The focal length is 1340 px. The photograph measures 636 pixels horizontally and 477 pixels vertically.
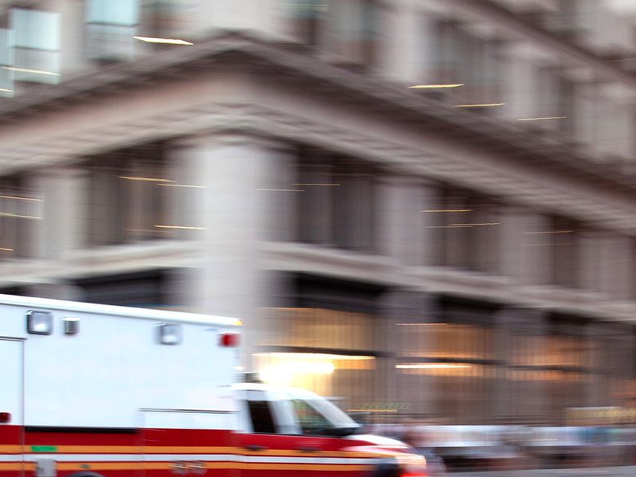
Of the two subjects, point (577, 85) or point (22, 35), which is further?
point (577, 85)

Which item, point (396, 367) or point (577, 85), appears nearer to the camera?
point (396, 367)

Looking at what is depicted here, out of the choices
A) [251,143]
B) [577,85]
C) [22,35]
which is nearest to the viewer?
[251,143]

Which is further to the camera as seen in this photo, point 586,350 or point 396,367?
point 586,350

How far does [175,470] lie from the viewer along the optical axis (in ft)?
45.6

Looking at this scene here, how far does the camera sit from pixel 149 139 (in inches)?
1395

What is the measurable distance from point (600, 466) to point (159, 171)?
58.6ft

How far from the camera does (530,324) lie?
44.6m

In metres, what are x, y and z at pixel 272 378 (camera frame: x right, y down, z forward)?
(-1.16, 3.58, 34.29)

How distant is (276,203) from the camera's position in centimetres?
3443

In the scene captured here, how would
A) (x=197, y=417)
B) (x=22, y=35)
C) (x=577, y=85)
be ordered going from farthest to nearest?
(x=577, y=85)
(x=22, y=35)
(x=197, y=417)

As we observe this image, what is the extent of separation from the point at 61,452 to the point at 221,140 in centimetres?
2103

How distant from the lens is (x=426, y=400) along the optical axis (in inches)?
1554

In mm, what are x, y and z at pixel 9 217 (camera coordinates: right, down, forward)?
(-9024, -606, 40089)

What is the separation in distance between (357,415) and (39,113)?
12.4m

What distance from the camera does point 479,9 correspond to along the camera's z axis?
41873mm

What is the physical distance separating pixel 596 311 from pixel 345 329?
14.5 m

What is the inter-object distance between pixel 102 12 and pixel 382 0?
778 centimetres

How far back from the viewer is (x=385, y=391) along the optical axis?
1501 inches

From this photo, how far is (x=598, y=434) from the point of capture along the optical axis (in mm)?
43239

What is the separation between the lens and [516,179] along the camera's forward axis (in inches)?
1708

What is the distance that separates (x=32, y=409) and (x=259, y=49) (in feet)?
70.4

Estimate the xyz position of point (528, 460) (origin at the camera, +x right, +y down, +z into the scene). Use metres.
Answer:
(6.26, 6.59, 39.45)
